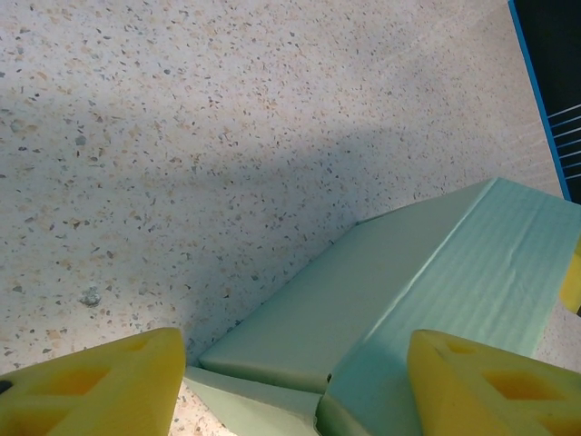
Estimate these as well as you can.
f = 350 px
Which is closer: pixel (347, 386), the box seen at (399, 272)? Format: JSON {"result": "pixel (347, 386)"}
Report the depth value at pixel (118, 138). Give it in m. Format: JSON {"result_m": 0.172}
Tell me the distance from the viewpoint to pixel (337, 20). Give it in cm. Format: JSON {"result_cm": 29.7}
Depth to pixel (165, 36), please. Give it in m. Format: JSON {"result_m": 0.199}
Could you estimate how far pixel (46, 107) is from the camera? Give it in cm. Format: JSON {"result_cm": 15.7}
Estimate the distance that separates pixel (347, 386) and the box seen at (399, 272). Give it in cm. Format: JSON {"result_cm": 5.7}
